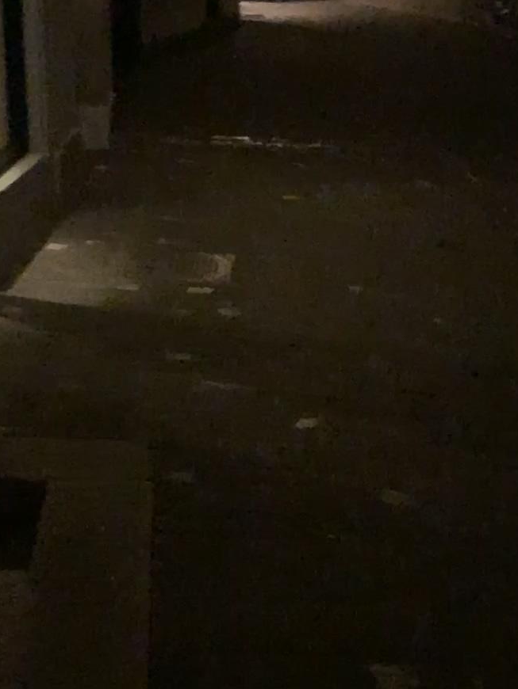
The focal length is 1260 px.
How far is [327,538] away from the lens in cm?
316

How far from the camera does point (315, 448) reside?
3745 millimetres

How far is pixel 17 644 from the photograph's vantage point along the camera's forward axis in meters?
2.79

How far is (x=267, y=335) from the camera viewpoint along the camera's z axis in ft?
16.0

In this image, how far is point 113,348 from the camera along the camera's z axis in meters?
4.65

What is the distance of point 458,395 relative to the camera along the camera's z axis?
4267mm

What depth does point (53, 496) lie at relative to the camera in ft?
11.0

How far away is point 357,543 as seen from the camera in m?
3.14
